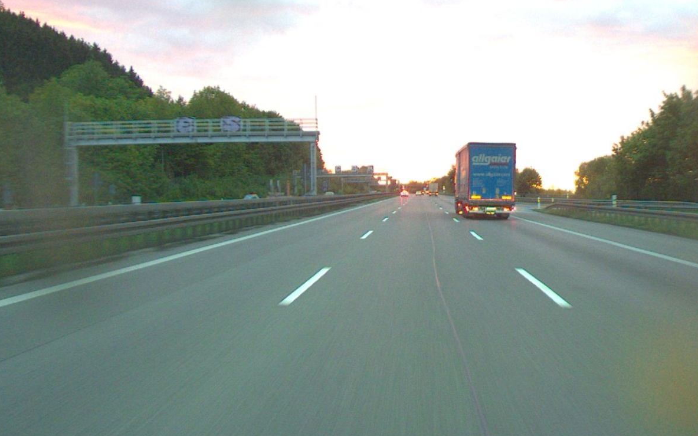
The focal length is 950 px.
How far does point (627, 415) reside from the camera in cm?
647

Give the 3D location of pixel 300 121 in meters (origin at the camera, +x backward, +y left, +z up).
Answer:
(-77.93, 3.90, 7.50)

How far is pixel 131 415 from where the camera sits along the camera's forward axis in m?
6.71

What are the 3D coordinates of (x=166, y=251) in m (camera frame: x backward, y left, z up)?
(-25.06, 4.67, -0.80)

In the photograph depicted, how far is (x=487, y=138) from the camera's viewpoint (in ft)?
165

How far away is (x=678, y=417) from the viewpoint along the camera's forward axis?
6.43 m

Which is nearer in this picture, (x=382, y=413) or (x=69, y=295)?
(x=382, y=413)

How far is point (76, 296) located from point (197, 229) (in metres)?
17.7

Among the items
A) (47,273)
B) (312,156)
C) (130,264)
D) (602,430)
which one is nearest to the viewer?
(602,430)

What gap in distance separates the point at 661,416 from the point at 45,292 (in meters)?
10.7

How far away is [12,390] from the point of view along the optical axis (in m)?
7.46

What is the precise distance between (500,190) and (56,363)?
4288 cm

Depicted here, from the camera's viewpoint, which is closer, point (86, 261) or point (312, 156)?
point (86, 261)

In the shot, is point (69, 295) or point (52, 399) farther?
point (69, 295)

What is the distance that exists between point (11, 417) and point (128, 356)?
2342 mm

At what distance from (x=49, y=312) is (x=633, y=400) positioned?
8.04 m

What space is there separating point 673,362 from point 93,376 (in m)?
5.05

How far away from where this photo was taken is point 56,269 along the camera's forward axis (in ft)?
63.2

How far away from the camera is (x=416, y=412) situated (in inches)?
262

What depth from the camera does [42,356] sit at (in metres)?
9.14

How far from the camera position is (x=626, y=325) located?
1091 centimetres

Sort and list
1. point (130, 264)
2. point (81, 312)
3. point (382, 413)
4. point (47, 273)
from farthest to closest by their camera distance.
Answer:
point (130, 264) → point (47, 273) → point (81, 312) → point (382, 413)

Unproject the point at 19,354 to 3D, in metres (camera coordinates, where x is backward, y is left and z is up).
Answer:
(-9.37, 3.09, -1.22)
